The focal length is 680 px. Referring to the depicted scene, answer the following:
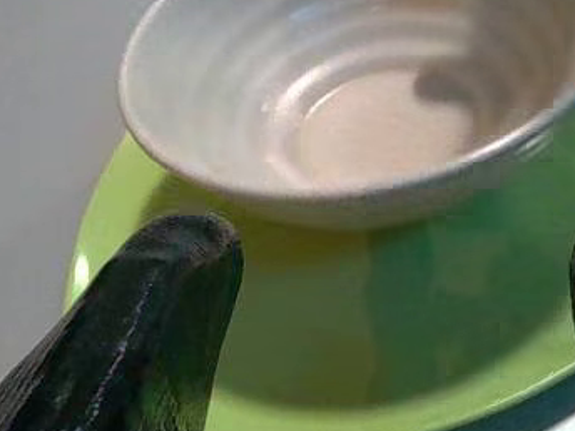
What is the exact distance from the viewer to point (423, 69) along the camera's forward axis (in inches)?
10.07

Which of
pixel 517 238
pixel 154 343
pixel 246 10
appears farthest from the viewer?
pixel 246 10

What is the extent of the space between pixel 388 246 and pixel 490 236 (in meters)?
0.032

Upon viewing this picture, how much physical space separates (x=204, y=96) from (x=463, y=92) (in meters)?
0.093

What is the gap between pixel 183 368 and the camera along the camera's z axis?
0.257 feet

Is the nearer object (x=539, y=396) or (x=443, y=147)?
(x=539, y=396)

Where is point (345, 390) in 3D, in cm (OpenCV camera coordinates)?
(1.6, 4.8, 18.9)

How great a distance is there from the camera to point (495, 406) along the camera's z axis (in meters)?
0.166

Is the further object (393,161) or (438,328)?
(393,161)

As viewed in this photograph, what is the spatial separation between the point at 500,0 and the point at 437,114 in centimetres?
4.6

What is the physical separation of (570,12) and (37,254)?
0.700ft

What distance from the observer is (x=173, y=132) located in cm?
22.4

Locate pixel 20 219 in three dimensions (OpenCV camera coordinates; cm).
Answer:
(-11.0, 0.1, 29.3)

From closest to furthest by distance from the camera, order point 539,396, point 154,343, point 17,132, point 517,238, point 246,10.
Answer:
point 154,343 < point 539,396 < point 517,238 < point 246,10 < point 17,132

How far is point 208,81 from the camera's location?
24.9 centimetres

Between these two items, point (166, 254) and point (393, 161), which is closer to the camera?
point (166, 254)

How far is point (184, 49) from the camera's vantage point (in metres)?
0.246

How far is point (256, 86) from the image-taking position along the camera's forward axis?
260 mm

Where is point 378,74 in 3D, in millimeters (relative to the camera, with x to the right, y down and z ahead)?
(36, -55, 263)

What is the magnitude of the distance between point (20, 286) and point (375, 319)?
0.464 feet

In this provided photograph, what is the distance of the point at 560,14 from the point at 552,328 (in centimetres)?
10.2

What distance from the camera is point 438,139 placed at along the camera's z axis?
0.237 meters

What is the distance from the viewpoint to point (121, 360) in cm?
6.6
